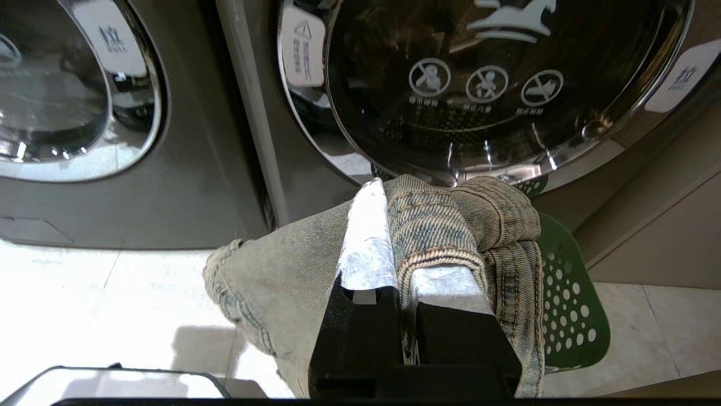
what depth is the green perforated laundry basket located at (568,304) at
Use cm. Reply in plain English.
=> Seen from the camera, the green perforated laundry basket located at (568,304) lies at a depth of 64.9 cm.
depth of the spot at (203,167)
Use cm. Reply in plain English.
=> The distance from the camera to the spot at (203,167) is 65.0 cm.
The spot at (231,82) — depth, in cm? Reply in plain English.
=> The camera's distance to the spot at (231,82) comes out to 54.6 cm.
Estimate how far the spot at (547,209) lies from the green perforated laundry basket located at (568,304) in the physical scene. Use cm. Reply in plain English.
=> In the real scene, the green perforated laundry basket located at (568,304) and the spot at (547,209) are separated by 17.5 cm, point to point.
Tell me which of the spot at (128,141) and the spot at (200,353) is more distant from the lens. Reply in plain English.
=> Of the spot at (128,141) and the spot at (200,353), the one with the larger depth is the spot at (200,353).
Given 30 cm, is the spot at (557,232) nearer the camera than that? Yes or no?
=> No
